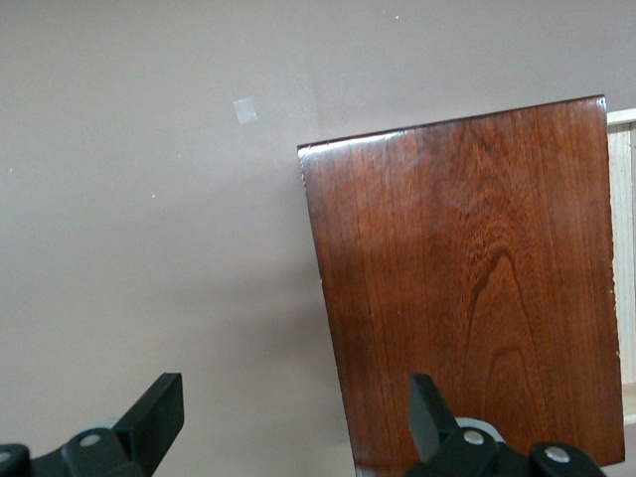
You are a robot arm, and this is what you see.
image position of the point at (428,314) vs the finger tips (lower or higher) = higher
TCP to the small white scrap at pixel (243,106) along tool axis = 35.5 centimetres
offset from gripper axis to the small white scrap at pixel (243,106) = 9.1 centimetres left, 20.9 centimetres up
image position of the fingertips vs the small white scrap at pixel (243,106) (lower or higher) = lower
